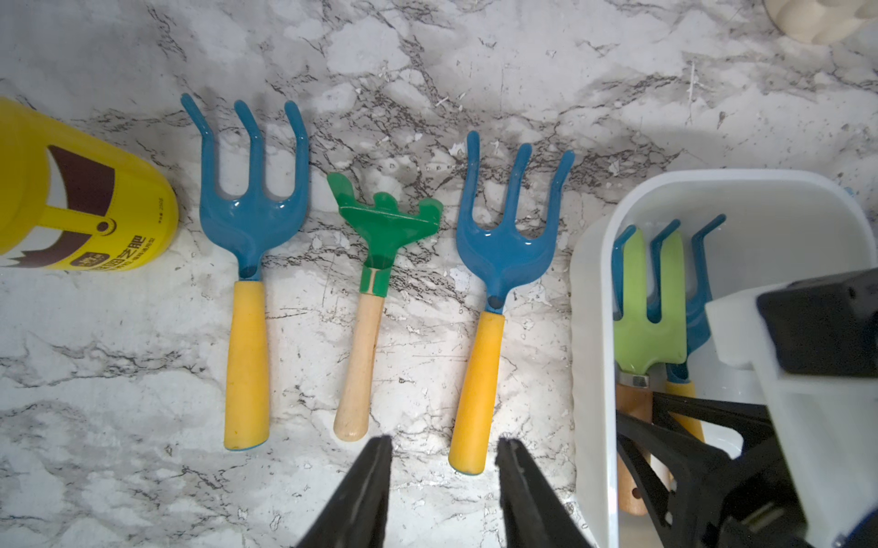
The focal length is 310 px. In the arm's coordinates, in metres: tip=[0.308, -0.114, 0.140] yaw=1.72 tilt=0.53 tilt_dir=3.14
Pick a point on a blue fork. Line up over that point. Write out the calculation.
Blue fork: at (507, 259)
Where the gripper would land: (427, 361)
Offset right in the picture ≈ 0.057 m
Offset up in the picture ≈ 0.068 m
Picture right, in the arm's axes = (cos(yaw), sin(yaw)) = (cos(1.72), sin(1.72)) = (-0.149, 0.989)
Picture up, in the arm's axes = (-sin(yaw), cos(yaw)) = (-0.989, -0.149)
Move = offset right × picture right + offset up × picture up = 0.057 × (-0.149, 0.989) + 0.068 × (-0.989, -0.149) = (-0.076, 0.046) m
New position = tip + move = (0.308, -0.114) + (-0.076, 0.046) = (0.232, -0.068) m
Length of the move = √((-0.076)² + 0.046²) = 0.089 m
Lined up before the move (within 0.02 m)? 0.089 ≥ 0.02, so no
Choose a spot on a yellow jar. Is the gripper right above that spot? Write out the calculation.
Yellow jar: at (89, 213)
Where the gripper would land: (427, 361)
Offset right in the picture ≈ -0.171 m
Offset up in the picture ≈ 0.085 m
Picture right, in the arm's axes = (cos(yaw), sin(yaw)) = (cos(1.72), sin(1.72)) = (-0.149, 0.989)
Picture up, in the arm's axes = (-sin(yaw), cos(yaw)) = (-0.989, -0.149)
Move = offset right × picture right + offset up × picture up = -0.171 × (-0.149, 0.989) + 0.085 × (-0.989, -0.149) = (-0.059, -0.182) m
New position = tip + move = (0.308, -0.114) + (-0.059, -0.182) = (0.249, -0.296) m
Length of the move = √((-0.059)² + (-0.182)²) = 0.191 m
Lined up (within 0.02 m)? 0.191 ≥ 0.02, so no
